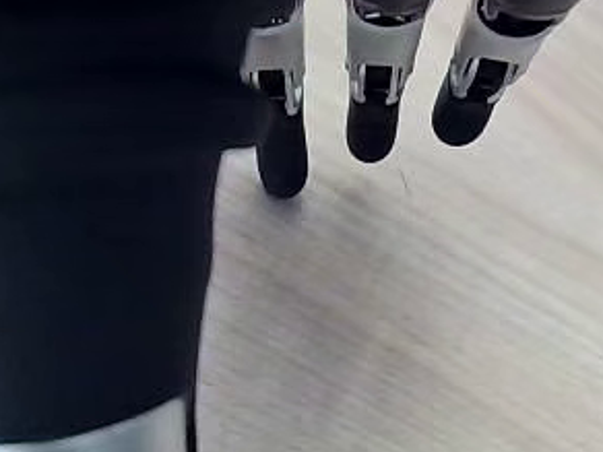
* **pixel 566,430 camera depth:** 234 millimetres
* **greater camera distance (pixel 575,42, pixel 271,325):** pixel 575,42
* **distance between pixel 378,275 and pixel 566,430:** 98 millimetres
